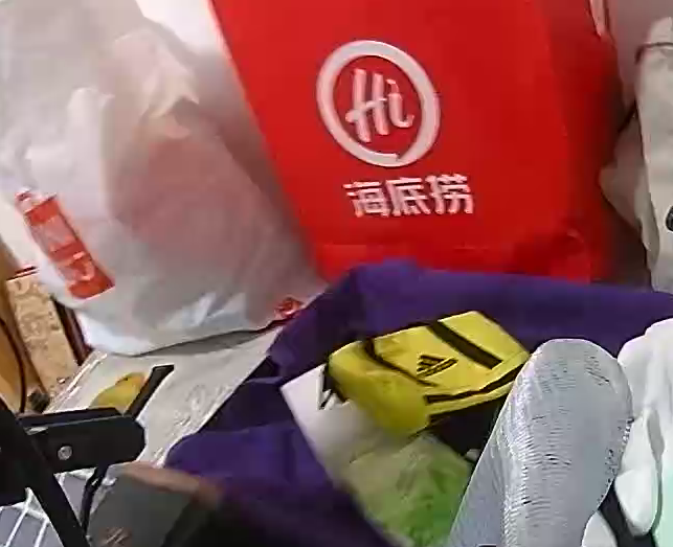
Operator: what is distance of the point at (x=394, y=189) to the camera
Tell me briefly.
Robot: Estimated at 42.4cm.
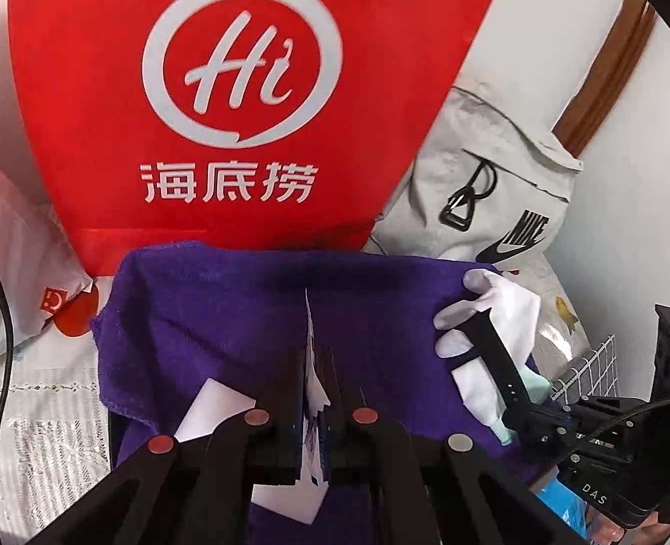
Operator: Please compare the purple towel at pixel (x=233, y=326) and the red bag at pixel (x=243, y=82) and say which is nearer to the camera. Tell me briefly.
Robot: the red bag
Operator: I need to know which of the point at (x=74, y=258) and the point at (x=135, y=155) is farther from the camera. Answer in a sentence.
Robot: It's the point at (x=74, y=258).
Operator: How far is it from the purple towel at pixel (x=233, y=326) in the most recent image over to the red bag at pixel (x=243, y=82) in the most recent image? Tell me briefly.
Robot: About 15.0cm.
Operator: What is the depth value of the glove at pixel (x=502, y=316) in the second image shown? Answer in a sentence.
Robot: It's roughly 20.7cm from the lens.
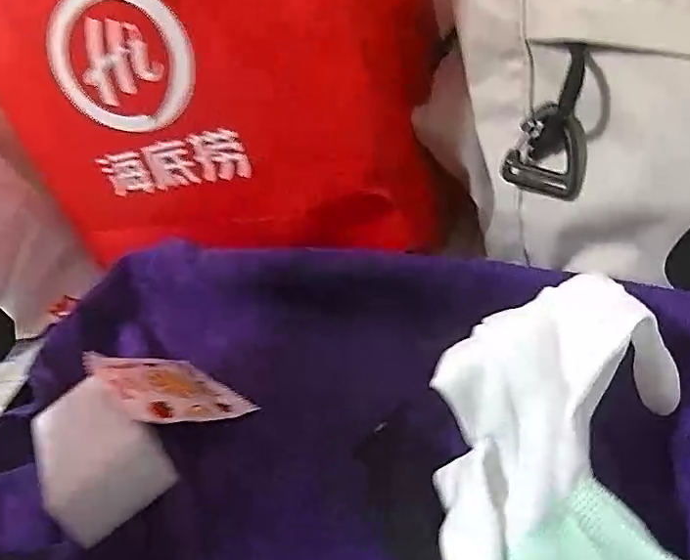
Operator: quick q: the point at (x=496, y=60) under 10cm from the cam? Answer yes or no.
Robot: no
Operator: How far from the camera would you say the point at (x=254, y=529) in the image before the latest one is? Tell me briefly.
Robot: Estimated at 12.1cm.
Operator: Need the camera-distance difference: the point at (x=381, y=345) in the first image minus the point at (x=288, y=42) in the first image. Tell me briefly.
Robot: Around -5.3cm, I think.
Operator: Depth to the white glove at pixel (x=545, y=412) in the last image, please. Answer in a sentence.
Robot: The camera is 16.5cm from the white glove at pixel (x=545, y=412) in the last image.
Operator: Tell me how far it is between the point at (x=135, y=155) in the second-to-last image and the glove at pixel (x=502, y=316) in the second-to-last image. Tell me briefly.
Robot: Best guess: 25.7cm.
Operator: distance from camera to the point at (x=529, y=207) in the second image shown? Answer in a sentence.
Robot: The depth is 26.7cm.
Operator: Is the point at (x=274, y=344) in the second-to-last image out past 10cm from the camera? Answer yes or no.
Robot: yes
